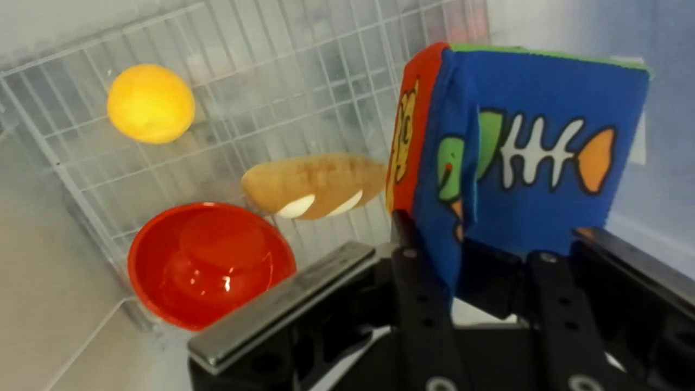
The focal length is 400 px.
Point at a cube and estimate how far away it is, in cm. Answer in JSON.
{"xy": [543, 152], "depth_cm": 13.5}
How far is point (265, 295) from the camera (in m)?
0.104
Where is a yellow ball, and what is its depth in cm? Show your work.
Pixel: (150, 103)
Endpoints: (135, 140), (168, 69)
Size in the image = sqrt((168 - 135)^2 + (140 - 69)^2) = 78 px
True size ≈ 6.4 cm
Distance = focal length * true size / size in the image = 400 * 6.4 / 78 = 32.8 cm
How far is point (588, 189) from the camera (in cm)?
13.7
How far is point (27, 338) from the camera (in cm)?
32.3
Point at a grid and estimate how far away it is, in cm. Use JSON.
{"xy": [250, 112], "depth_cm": 38.1}
